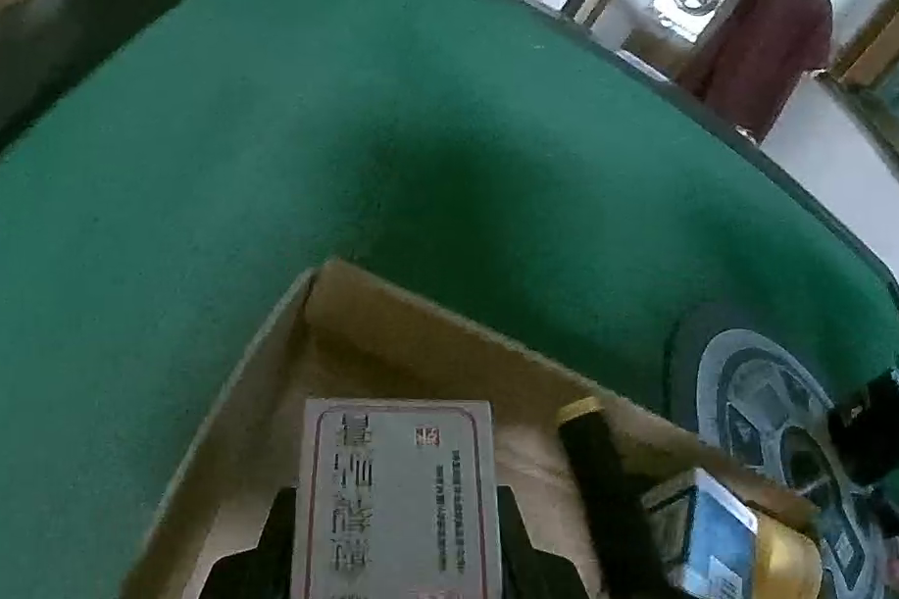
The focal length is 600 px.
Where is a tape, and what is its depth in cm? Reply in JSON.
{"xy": [788, 566], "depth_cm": 14.3}
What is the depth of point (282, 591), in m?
0.085
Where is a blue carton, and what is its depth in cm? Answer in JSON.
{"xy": [710, 536], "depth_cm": 13.7}
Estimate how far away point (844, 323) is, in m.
0.387
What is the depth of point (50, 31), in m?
0.192
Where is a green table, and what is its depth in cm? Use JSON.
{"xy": [43, 321], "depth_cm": 13.5}
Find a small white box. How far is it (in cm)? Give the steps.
Position in the image: (396, 526)
Edges: (294, 535), (499, 535)
Size in pixels = 499 - 294 = 205 px
Actual size: about 3.2 cm
Distance from the camera = focal length * actual size / size in pixels = 600 * 3.2 / 205 = 9.4 cm
